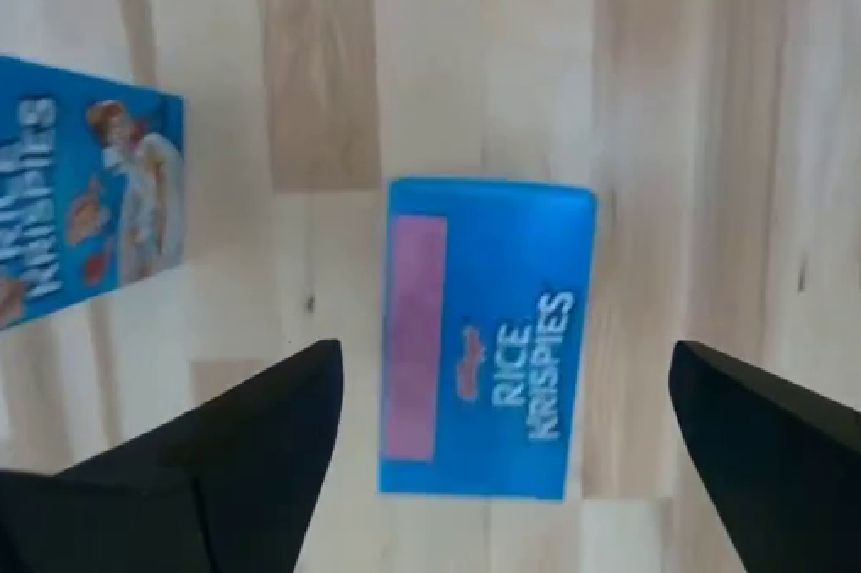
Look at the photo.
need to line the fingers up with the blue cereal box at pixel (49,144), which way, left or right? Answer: left
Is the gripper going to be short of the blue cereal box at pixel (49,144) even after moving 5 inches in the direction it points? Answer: nope
